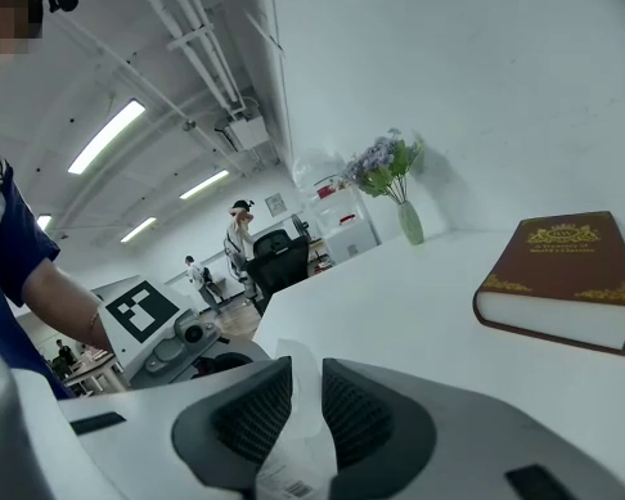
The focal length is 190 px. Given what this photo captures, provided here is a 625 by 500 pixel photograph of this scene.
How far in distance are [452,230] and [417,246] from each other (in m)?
0.123

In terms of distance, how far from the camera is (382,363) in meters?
0.206

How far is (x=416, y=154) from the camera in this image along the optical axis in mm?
510

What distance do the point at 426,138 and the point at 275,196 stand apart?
5.179m

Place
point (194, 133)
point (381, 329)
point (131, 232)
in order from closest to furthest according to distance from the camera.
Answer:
point (381, 329)
point (194, 133)
point (131, 232)

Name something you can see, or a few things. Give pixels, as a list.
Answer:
- thin clear lid (296,445)

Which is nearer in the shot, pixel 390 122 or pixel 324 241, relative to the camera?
pixel 390 122

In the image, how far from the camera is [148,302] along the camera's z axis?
15.1cm

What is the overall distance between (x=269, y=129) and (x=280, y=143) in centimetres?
47.7

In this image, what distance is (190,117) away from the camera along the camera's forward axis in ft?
8.735

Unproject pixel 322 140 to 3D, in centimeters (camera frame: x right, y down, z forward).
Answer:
(7.8, -83.1, 137.9)

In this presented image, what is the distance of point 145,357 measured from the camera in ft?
0.401

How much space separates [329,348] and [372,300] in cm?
14.2

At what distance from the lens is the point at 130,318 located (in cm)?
12.9

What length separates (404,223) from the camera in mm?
558

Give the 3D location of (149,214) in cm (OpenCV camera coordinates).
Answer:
(-442.6, -105.1, 431.5)

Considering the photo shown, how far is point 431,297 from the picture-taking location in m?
0.284
